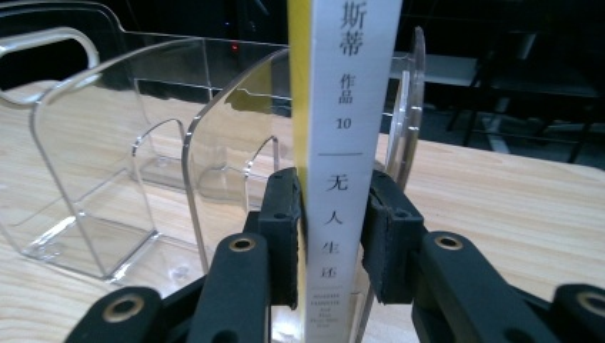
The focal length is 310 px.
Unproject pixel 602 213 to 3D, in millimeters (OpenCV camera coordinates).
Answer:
(262, 37, 269)

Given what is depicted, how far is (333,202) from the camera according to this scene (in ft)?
0.25

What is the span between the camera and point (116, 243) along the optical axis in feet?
0.68

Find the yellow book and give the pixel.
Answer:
(343, 106)

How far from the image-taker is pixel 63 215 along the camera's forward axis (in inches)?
9.97

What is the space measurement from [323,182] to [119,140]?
0.18m

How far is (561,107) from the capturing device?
1.61 meters

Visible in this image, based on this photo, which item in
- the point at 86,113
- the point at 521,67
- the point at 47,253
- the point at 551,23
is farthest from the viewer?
the point at 521,67

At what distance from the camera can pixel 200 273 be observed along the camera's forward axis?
0.689ft

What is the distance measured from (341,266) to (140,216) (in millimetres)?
194

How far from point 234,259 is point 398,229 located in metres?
0.04

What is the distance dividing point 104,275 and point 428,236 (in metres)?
0.22

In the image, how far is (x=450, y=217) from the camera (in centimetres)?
26.1

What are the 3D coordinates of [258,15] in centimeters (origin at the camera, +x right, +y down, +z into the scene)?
(-20.0, -72.6, 143.8)

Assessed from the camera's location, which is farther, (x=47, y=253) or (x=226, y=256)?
(x=47, y=253)

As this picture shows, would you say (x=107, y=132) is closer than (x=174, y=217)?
Yes

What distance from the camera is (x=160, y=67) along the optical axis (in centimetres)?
23.4

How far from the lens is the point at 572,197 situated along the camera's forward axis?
0.29 m
